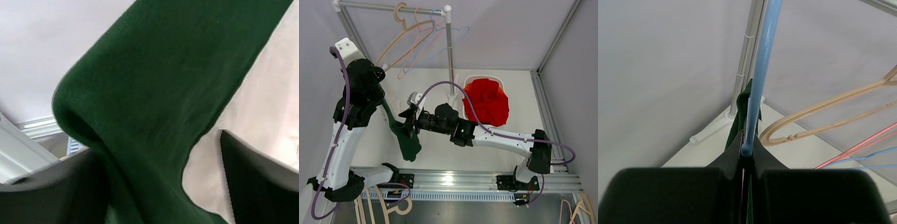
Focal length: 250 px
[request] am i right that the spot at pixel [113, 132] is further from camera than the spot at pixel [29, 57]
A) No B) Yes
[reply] A
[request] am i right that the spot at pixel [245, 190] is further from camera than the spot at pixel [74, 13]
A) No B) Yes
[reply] A
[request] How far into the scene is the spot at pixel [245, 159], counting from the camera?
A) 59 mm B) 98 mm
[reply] B
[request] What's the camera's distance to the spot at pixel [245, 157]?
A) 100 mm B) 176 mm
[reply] A
